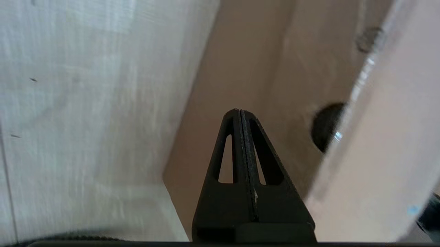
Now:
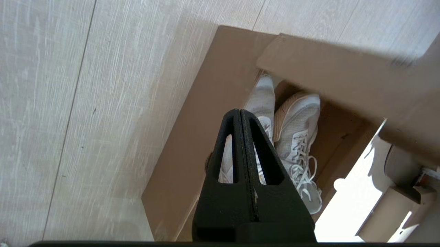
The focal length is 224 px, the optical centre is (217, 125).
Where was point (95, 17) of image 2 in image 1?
out of view
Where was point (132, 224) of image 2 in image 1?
[149, 200]
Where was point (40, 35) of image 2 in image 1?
out of view
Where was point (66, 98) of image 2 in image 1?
out of view
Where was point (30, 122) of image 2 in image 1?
out of view
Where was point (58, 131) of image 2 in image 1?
out of view
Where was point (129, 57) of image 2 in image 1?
out of view
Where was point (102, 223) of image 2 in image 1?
[105, 203]
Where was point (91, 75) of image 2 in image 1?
out of view
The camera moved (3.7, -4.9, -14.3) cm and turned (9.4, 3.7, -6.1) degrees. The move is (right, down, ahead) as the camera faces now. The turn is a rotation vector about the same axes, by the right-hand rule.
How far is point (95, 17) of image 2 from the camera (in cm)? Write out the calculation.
Same point in image 1: out of view, so can't triangulate
Estimated depth ≈ 24.8 cm
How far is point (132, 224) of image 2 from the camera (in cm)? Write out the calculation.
Same point in image 1: (149, 200)
Lens distortion: small
With the camera's turn undone = (149, 200) rotated by (-9.4, -3.7, 6.1) degrees = (117, 237)
Shift in x = 117 − 132 = -15 px
Pixels from centre = 117 − 217 = -100 px
Depth = (focal length × move right − pixels from centre × move ahead) ÷ shift = (224 × 3.7 − (-100) × (-14.3)) ÷ (-15) = (828.8 − 1430) ÷ (-15) = -601.2 ÷ (-15) = 40.1 cm
